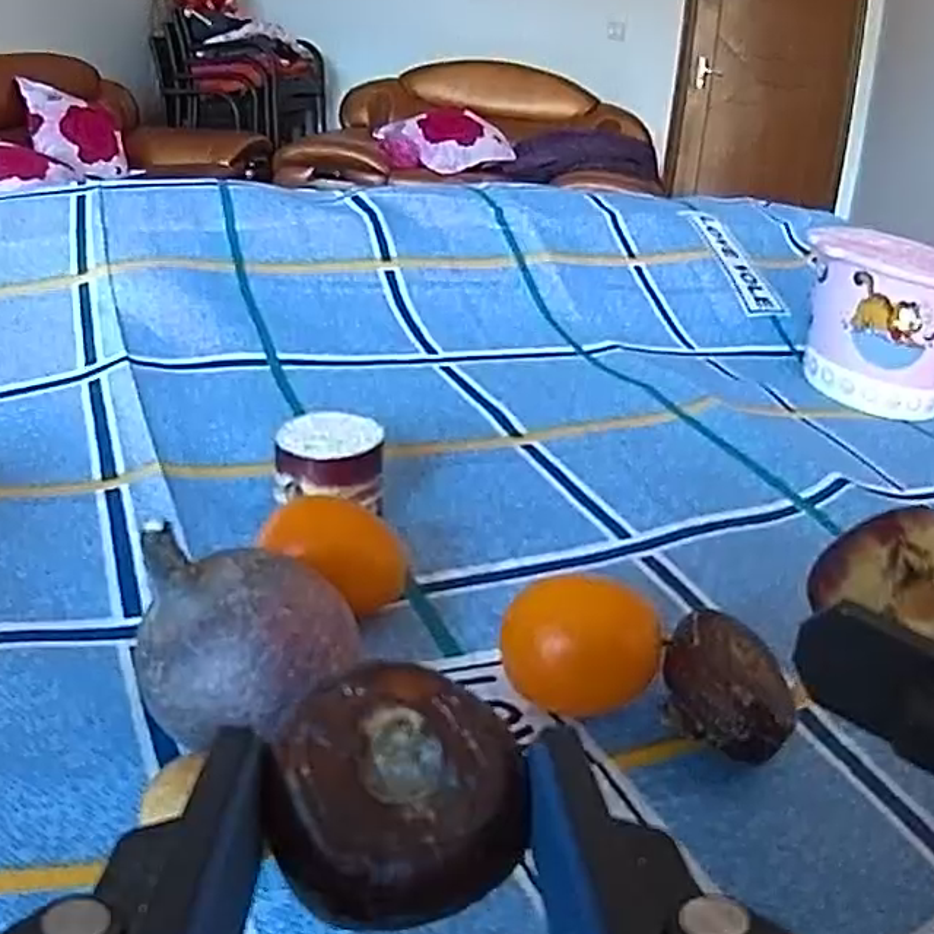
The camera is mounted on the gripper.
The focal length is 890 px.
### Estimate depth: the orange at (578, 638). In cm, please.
About 20.2 centimetres.

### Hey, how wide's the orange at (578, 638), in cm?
About 3.9 centimetres.

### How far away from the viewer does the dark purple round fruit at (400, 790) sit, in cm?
About 10.9 centimetres.

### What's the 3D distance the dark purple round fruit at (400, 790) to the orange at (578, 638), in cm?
About 10.2 centimetres.

